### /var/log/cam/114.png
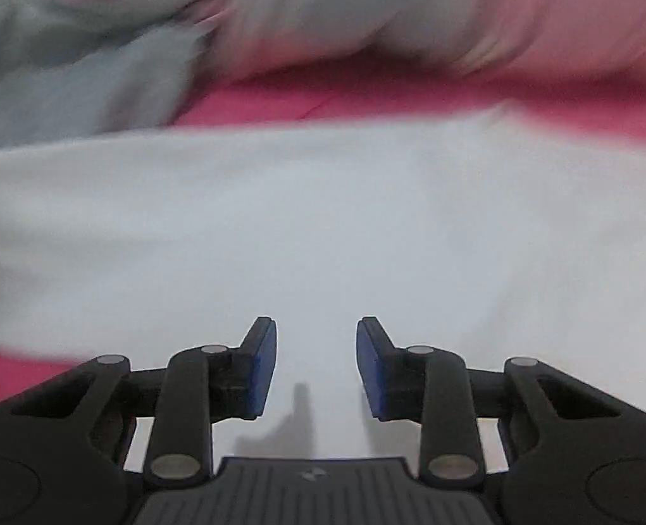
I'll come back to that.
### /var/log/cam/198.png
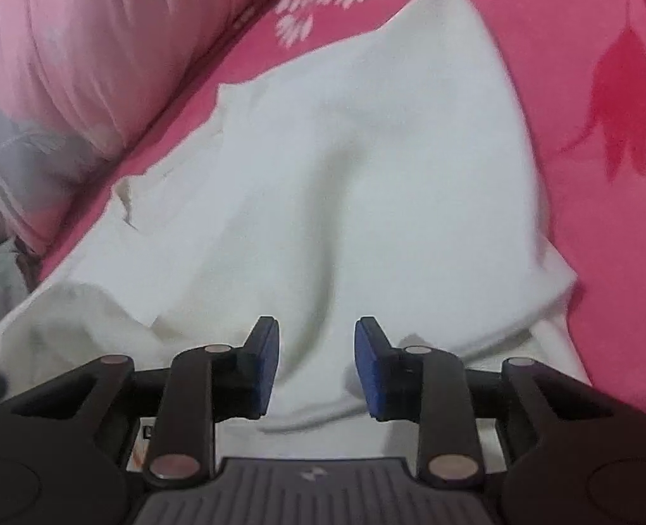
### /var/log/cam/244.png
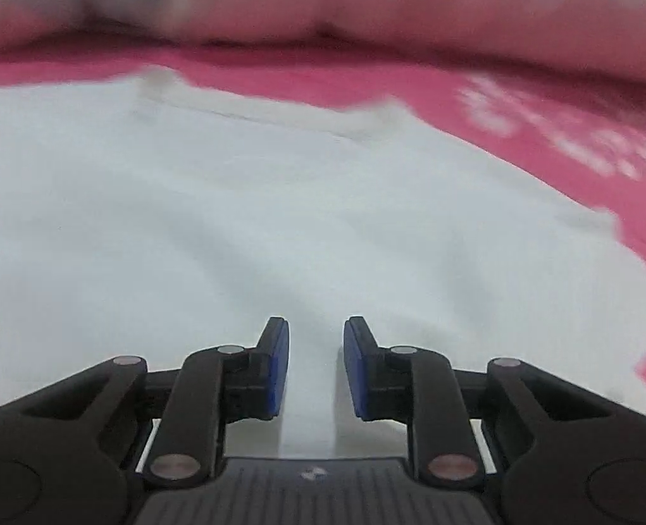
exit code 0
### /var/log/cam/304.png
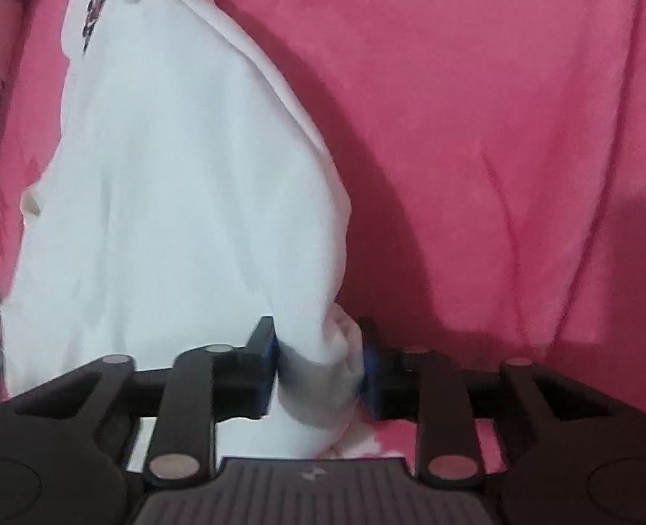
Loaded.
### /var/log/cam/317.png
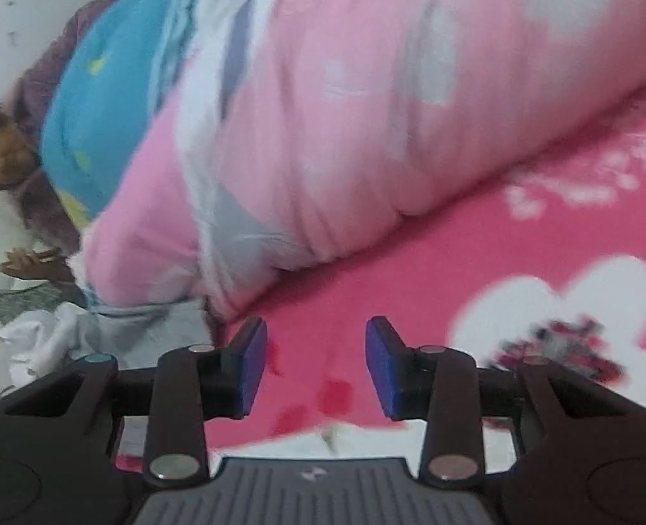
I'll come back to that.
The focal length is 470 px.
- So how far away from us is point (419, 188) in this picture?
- About 46.2 cm
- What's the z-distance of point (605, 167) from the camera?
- About 39.3 cm
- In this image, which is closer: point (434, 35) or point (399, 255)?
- Point (434, 35)
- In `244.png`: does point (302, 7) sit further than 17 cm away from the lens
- Yes
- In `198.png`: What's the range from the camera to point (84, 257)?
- About 47.2 cm
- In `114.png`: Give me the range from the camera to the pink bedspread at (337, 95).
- About 36.5 cm
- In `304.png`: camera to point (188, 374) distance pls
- About 8.7 cm
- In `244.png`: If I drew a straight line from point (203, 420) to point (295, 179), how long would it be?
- About 17.9 cm
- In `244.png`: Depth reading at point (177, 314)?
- About 18.6 cm
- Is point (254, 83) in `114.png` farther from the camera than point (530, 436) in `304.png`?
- Yes
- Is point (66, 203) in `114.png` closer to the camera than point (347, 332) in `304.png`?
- No
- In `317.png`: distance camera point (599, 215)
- About 37.6 cm
